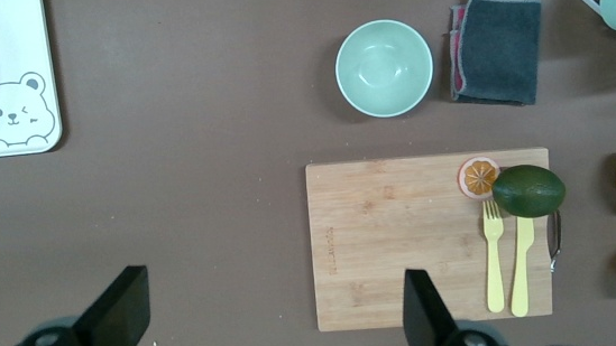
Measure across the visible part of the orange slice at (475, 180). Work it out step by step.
Real span ≈ 5.6 cm
Edges: (470, 196), (484, 157)
Span in pixels = √((484 − 470)² + (196 − 157)²) = 41 px
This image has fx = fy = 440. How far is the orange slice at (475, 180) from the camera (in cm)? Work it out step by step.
Distance from the camera = focal length × real span ÷ span in pixels = 440 × 5.6 ÷ 41 = 60.1 cm
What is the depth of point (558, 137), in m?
0.590
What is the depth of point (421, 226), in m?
0.590
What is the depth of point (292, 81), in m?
0.590
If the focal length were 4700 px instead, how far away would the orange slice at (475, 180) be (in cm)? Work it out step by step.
Distance from the camera = focal length × real span ÷ span in pixels = 4700 × 5.6 ÷ 41 = 642.0 cm
